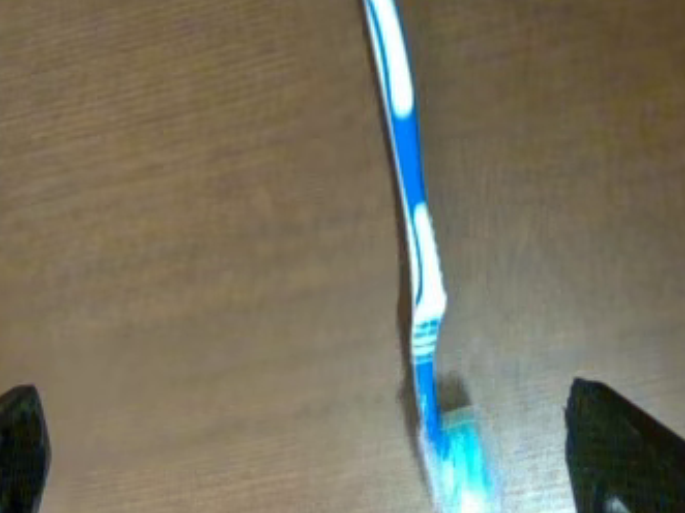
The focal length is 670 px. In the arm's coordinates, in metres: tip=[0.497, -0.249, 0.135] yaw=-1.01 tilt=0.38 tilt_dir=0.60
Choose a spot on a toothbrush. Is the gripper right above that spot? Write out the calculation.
Toothbrush: pixel (458, 476)
Where the gripper would land: (299, 258)
Gap right in the picture ≈ 0.053 m
Gap up in the picture ≈ -0.071 m
Picture right, in the arm's axes = (cos(yaw), sin(yaw)) = (cos(-1.01), sin(-1.01)) = (0.532, -0.847)
Picture up, in the arm's axes = (-sin(yaw), cos(yaw)) = (0.847, 0.532)
Move = gap right * picture right + gap up * picture up = 0.053 * (0.532, -0.847) + (-0.071) * (0.847, 0.532) = (-0.032, -0.083) m
New position = tip + move = (0.497, -0.249) + (-0.032, -0.083) = (0.465, -0.332) m
Length of the move = sqrt((-0.032)^2 + (-0.083)^2) = 0.089 m
Lined up (within 0.02 m)? 0.089 >= 0.02, so no
